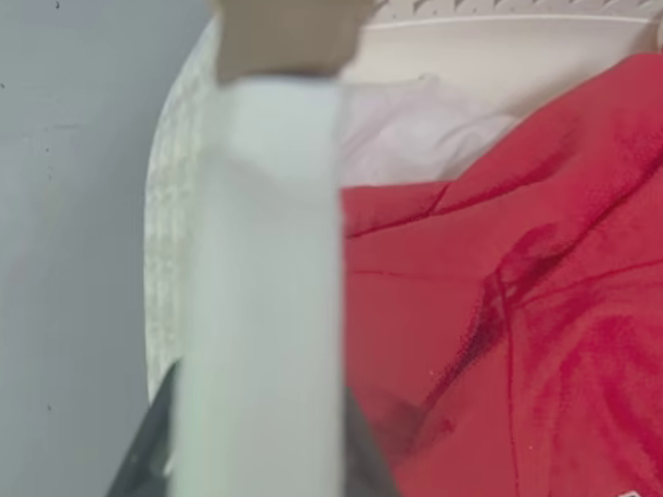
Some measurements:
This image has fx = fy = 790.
the surface at [542, 341] z distance from camera: 207mm
the surface at [500, 251]–the surface at [459, 385] distance: 39mm
the surface at [540, 318] camera distance: 210mm
the surface at [558, 443] depth value: 213mm
the surface at [508, 485] depth value: 203mm
camera-to-surface at [468, 427] distance: 203mm
